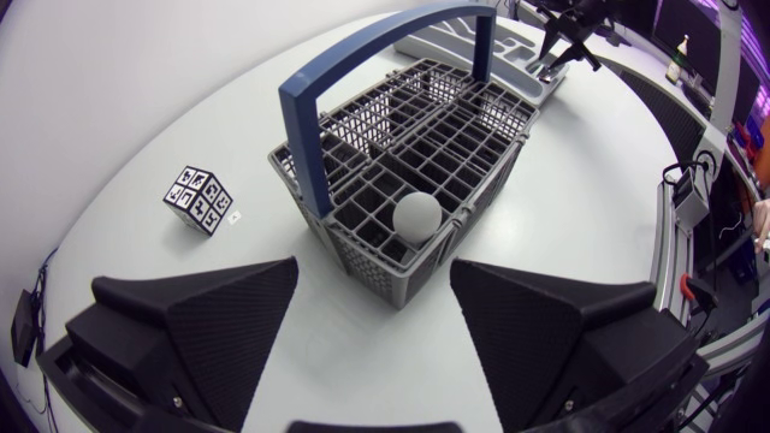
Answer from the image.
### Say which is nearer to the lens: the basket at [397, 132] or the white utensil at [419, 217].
the white utensil

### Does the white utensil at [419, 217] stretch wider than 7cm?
no

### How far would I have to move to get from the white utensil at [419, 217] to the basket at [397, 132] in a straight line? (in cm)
9.6cm

